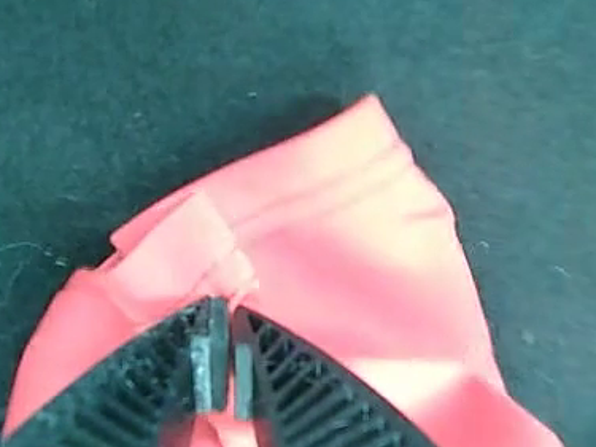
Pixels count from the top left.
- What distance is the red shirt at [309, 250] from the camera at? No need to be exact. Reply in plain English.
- It's about 14cm away.
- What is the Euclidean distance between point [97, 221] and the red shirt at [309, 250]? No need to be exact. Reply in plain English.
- approx 5cm
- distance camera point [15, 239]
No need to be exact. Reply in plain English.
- Looks like 16cm.
